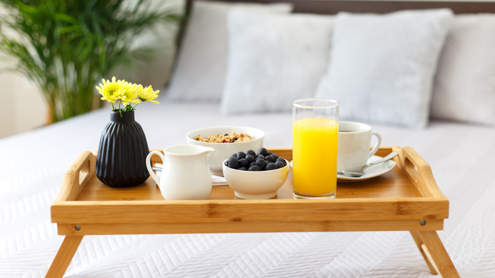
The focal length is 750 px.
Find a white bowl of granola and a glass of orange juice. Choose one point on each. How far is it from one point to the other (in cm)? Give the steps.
White bowl of granola: pixel (225, 143), depth ≈ 123.5 cm
Glass of orange juice: pixel (315, 148), depth ≈ 111.9 cm
Difference across the image ≈ 13.6 cm
Depth difference = 123.5 − 111.9 = 11.6 cm
Total distance = √(difference across the image² + depth difference²) = √(13.6² + 11.6²) = 17.9 cm
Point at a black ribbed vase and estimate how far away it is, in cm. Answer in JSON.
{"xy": [122, 152], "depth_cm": 119.4}
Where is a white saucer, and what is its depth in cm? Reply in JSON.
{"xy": [368, 171], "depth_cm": 124.3}
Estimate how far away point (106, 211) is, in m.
1.067
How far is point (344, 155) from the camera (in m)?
1.221
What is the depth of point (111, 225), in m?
1.076
